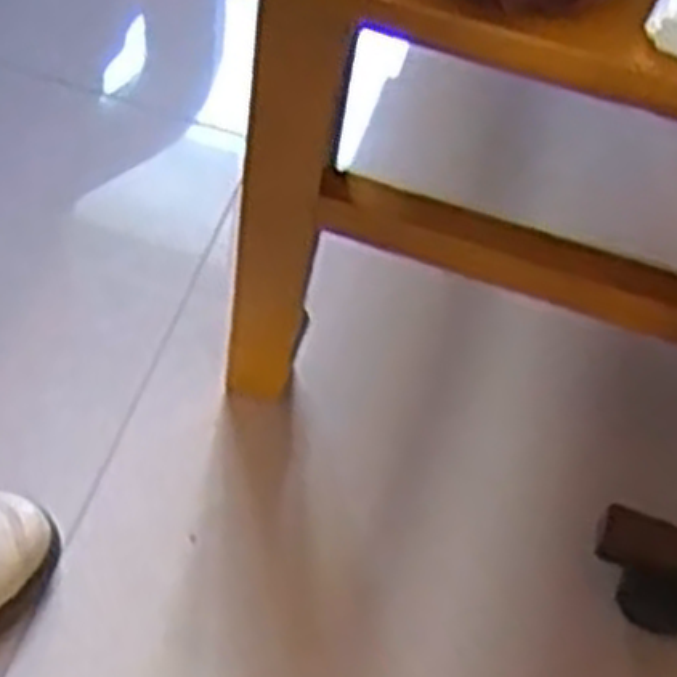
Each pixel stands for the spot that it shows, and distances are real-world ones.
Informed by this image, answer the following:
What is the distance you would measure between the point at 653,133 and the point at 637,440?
23.4 centimetres

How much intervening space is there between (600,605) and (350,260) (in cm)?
26.7

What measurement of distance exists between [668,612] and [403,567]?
0.159 meters

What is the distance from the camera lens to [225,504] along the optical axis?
0.844 metres

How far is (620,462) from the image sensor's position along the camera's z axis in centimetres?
87.0

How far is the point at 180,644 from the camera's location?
801 mm

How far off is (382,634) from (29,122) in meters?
0.473

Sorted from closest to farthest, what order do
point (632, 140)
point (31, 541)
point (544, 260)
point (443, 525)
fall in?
point (544, 260) < point (31, 541) < point (443, 525) < point (632, 140)

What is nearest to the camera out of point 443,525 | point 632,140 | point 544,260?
point 544,260

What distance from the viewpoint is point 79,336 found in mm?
891

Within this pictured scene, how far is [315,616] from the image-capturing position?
82.2cm

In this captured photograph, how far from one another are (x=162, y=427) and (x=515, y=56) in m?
0.421

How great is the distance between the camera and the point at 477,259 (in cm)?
70.3

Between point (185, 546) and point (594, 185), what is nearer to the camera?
point (185, 546)

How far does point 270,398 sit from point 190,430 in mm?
58

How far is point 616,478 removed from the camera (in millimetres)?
870

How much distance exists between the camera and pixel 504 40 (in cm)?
52.3

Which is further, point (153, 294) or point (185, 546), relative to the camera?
point (153, 294)

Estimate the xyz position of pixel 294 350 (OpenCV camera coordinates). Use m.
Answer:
(-0.030, 0.008, 0.867)

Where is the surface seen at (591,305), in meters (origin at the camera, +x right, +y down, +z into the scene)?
(0.134, -0.018, 0.702)

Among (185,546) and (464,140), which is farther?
(464,140)

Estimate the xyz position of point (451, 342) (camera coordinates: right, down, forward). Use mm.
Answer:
(76, 2, 887)

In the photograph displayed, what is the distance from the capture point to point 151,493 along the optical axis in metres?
0.840
